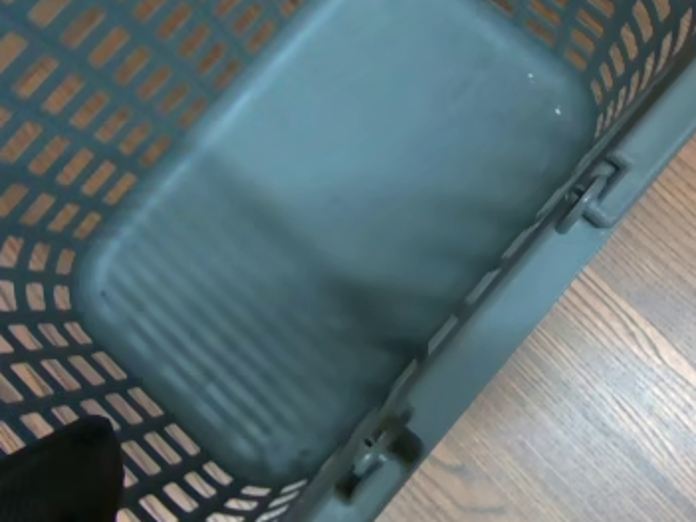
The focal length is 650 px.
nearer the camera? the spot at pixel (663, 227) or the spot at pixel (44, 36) spot at pixel (44, 36)
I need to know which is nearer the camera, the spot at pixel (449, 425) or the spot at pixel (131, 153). spot at pixel (449, 425)
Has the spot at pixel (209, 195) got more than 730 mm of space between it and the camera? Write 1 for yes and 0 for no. 0
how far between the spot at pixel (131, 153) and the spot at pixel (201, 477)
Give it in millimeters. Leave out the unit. 218
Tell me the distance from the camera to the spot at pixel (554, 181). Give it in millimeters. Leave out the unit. 442
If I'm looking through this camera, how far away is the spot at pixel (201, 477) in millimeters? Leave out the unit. 419
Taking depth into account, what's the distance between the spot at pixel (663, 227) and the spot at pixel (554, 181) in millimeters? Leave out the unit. 87
